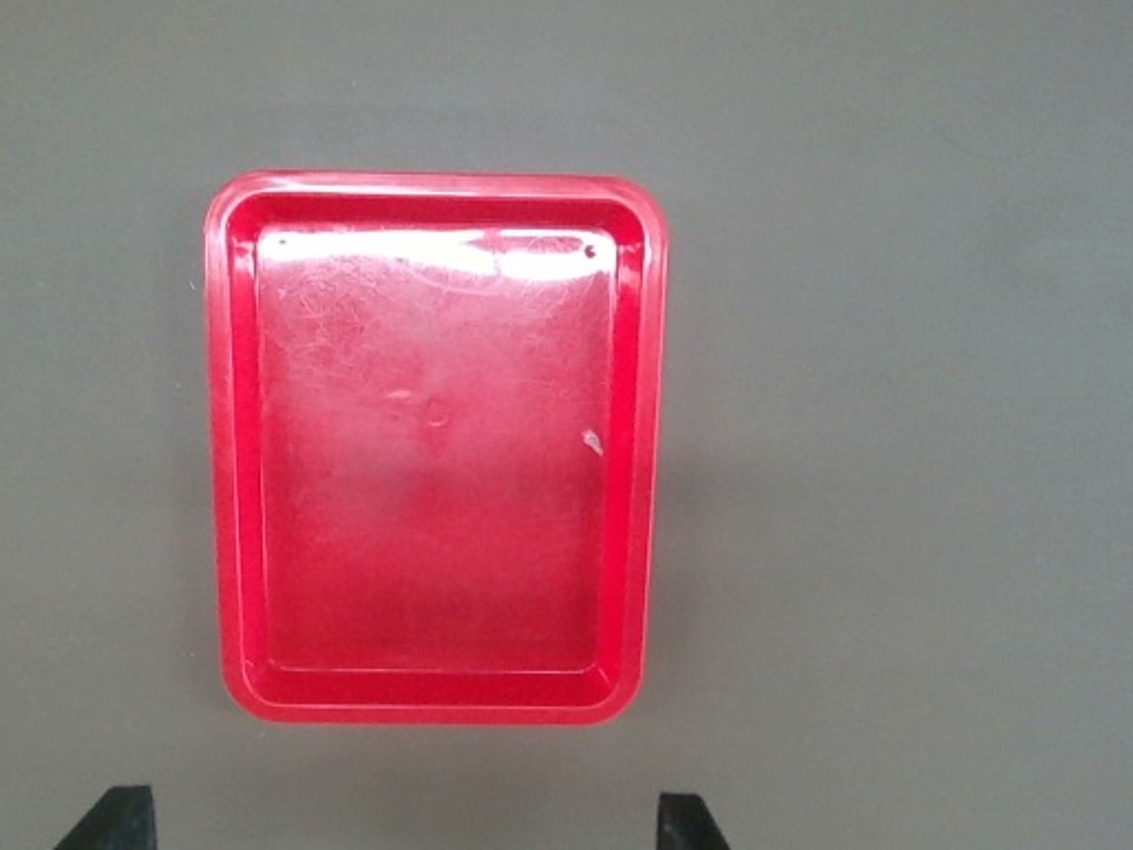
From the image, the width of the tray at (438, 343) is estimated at 10.4 in.
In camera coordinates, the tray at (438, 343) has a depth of 20.6 in.
